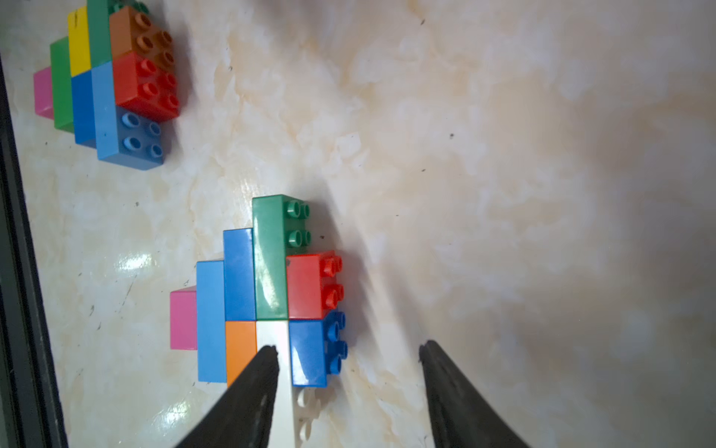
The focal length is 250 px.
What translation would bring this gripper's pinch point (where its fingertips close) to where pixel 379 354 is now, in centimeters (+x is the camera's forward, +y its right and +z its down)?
(5.9, 1.8, 2.8)

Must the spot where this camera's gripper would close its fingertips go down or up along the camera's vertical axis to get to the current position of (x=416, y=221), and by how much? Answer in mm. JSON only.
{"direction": "up", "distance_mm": 48}

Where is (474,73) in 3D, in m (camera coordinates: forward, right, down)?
(0.154, 0.077, -0.082)

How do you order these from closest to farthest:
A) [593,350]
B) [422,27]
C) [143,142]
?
[593,350] → [422,27] → [143,142]

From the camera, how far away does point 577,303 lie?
13.5 centimetres

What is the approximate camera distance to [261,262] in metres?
0.140

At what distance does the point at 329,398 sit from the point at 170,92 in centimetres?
23.5

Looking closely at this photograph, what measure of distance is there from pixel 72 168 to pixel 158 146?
3.87 inches

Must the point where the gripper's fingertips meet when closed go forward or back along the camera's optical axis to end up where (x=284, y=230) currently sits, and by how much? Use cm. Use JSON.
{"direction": "forward", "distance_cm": 4.3}

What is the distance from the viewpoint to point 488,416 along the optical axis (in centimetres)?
6.2

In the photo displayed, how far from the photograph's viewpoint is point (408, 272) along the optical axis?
0.154 m

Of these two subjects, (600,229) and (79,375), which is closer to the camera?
(600,229)

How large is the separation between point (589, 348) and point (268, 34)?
271 millimetres

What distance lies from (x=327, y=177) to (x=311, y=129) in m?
0.034

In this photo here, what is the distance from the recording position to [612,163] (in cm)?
13.7

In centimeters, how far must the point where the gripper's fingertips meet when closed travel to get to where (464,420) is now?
4.3

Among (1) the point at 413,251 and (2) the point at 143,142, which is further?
(2) the point at 143,142

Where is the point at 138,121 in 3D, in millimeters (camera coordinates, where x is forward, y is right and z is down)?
(178, -150, -63)

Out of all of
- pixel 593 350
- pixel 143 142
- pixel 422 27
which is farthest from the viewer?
pixel 143 142

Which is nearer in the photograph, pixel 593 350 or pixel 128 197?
pixel 593 350

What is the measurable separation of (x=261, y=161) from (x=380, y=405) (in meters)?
0.167

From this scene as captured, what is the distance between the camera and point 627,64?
13.8 cm

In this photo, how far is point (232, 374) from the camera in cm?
14.1

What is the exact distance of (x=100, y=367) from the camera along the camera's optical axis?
195 millimetres

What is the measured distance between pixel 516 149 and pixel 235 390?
0.171 metres

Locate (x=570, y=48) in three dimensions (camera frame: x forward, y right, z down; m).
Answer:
(0.144, 0.128, -0.091)

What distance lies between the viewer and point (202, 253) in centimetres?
18.3
